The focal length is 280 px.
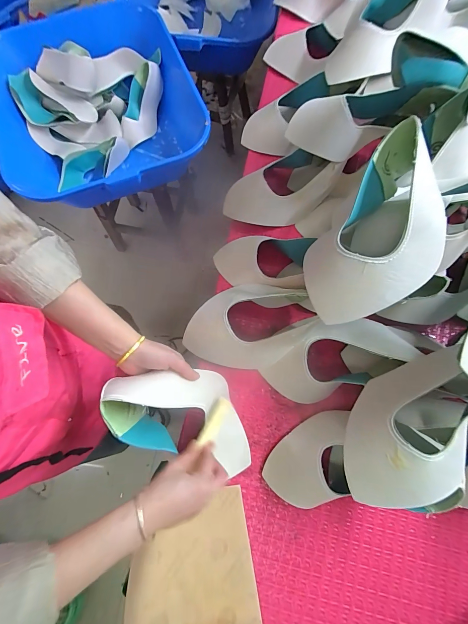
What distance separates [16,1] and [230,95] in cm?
103.7

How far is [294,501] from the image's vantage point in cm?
41.9

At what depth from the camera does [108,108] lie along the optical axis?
34.60 inches

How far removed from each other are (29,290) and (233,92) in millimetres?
1572

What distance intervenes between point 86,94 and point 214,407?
3.234 feet

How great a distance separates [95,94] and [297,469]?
43.60 inches

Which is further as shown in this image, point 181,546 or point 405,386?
point 181,546

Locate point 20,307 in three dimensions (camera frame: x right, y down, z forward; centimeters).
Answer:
(-21.1, -0.4, 28.1)

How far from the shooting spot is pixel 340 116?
1.398 feet

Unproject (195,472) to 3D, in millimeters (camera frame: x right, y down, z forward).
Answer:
(-48, 199, 352)

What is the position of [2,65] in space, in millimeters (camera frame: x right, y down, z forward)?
(-669, -711, 821)

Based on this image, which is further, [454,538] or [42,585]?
[454,538]

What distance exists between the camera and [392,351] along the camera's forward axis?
1.347ft

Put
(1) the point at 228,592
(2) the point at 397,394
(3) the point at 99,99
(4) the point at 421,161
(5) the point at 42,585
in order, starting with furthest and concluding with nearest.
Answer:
(3) the point at 99,99 > (1) the point at 228,592 > (2) the point at 397,394 > (4) the point at 421,161 > (5) the point at 42,585

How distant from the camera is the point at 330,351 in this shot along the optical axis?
0.50m

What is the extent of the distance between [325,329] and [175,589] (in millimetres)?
439

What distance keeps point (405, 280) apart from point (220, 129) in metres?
1.55

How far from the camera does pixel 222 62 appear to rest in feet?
3.22

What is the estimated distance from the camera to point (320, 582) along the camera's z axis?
1.363 ft

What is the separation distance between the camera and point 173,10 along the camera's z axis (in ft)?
3.86

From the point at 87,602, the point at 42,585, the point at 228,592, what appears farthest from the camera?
the point at 87,602

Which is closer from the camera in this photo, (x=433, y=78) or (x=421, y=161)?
(x=421, y=161)

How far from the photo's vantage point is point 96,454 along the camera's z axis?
85.4 cm
